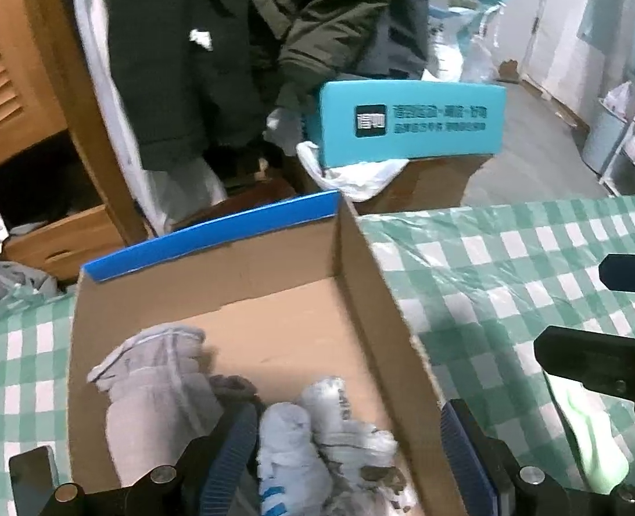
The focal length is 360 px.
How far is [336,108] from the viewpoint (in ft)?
1.62

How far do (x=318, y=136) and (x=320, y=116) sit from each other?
3.8cm

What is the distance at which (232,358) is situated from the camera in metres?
0.31

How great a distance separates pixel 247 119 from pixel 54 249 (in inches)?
22.86

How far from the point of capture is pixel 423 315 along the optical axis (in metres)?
0.32

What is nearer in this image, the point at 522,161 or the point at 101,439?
the point at 101,439

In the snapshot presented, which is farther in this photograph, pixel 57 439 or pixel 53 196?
pixel 53 196

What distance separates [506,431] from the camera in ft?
0.83

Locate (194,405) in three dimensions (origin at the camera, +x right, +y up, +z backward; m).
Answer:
(-0.081, -0.092, -0.206)

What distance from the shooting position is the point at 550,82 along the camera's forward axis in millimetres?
1412

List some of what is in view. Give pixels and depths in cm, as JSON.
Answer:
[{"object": "green checked tablecloth", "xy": [523, 280], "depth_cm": 36.0}, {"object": "grey cloth", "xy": [157, 402], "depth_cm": 19.5}, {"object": "teal box", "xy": [406, 120], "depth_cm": 52.3}]

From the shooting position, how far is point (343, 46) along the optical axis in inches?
17.42

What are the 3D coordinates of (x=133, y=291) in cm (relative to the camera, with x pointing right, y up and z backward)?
(-16.6, -2.5, -28.9)

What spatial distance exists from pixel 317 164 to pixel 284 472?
0.45 metres

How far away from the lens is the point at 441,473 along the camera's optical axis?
176mm

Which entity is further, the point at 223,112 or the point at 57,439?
the point at 223,112

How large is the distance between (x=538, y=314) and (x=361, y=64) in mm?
449

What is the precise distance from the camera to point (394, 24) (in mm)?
473
